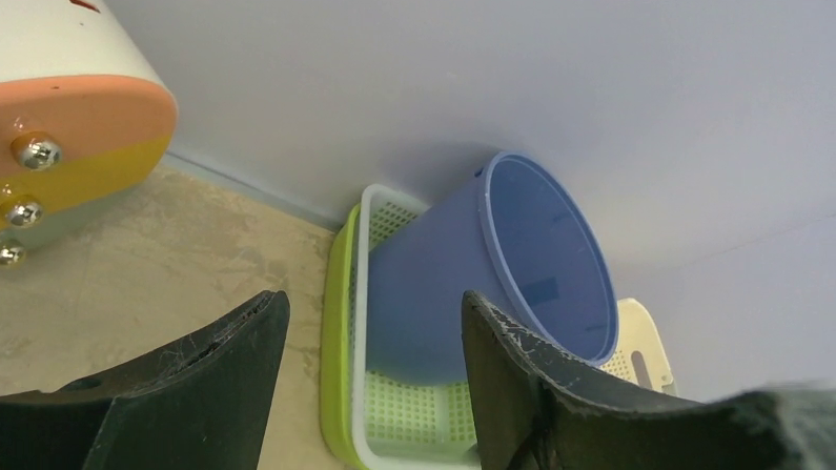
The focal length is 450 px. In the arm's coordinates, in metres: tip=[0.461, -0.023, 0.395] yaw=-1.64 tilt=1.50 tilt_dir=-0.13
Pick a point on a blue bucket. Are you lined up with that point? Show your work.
Blue bucket: pixel (484, 248)
Where the gripper would land if lowered vertically: (93, 454)
Error right in the picture ≈ 0.217 m
Error up in the picture ≈ 0.167 m
Picture right, in the arm's axes = (cos(yaw), sin(yaw)) = (cos(-1.64), sin(-1.64)) = (-0.069, -0.998)
Picture up, in the arm's axes = (-sin(yaw), cos(yaw)) = (0.998, -0.069)
Move = error right × picture right + error up × picture up = 0.217 × (-0.069, -0.998) + 0.167 × (0.998, -0.069) = (0.152, -0.228) m
Target = tip + move = (0.461, -0.023) + (0.152, -0.228) = (0.613, -0.251) m
Length of the move = √(0.152² + (-0.228)²) = 0.274 m
Lined up (within 0.02 m)? 0.274 ≥ 0.02, so no
